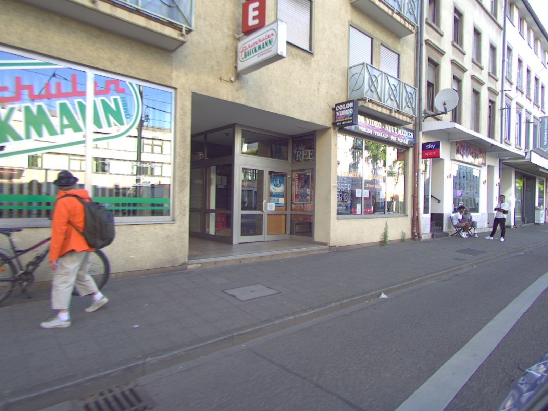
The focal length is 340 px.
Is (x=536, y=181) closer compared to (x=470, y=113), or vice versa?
(x=470, y=113)

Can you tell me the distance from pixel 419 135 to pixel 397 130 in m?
1.57

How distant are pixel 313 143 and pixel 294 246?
3.06 meters

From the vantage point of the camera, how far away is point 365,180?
10.9 m

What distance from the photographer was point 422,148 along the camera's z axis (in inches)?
492

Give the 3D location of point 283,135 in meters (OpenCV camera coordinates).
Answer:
(0.27, -1.98, 9.93)

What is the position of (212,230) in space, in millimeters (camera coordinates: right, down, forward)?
(-1765, 693, 9692)

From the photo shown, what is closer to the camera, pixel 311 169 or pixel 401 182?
pixel 311 169

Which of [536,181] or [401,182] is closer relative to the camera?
[401,182]

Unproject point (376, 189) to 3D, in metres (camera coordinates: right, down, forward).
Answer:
(3.41, -0.51, 11.36)

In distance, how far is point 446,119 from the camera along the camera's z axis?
14.0m

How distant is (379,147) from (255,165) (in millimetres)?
4660

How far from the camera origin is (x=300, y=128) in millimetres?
9542

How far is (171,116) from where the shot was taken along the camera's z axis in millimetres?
5995

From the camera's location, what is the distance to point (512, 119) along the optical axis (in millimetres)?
20510

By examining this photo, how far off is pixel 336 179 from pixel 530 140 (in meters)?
21.6

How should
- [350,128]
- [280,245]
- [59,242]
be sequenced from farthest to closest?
[350,128], [280,245], [59,242]

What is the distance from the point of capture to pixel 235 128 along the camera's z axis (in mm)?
8672

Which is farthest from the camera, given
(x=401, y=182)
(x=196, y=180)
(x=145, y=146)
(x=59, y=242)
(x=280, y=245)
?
(x=401, y=182)

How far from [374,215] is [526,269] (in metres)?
3.84

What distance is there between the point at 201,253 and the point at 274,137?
508 cm

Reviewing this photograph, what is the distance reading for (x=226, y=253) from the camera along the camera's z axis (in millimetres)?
6923

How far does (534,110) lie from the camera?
23617mm
